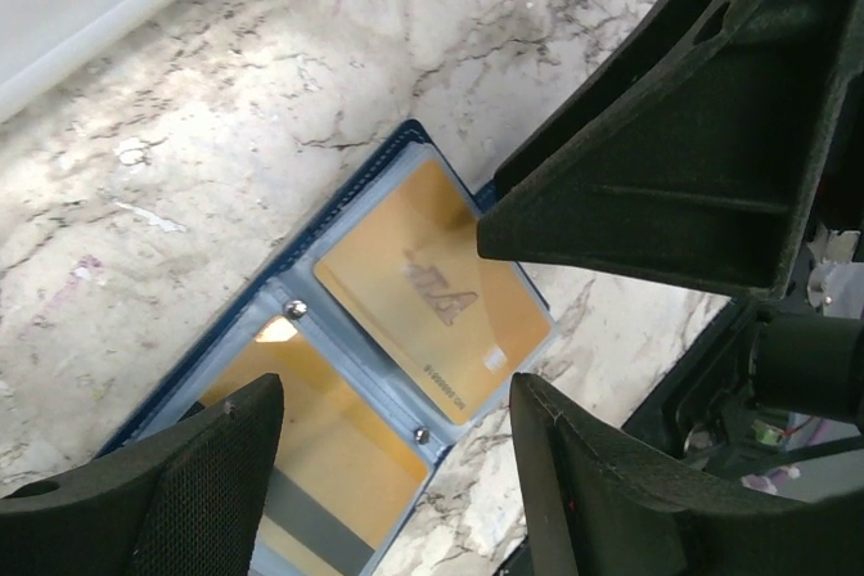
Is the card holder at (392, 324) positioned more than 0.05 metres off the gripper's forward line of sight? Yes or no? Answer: no
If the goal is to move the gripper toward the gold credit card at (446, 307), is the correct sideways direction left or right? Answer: right
